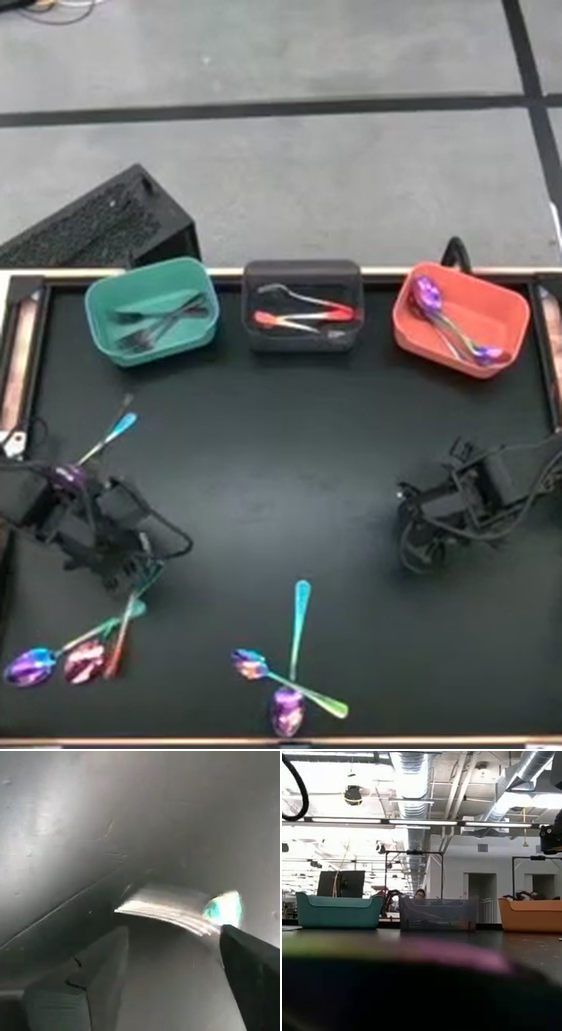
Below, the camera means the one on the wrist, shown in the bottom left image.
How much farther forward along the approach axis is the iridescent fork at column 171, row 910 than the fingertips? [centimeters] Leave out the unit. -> 1.3
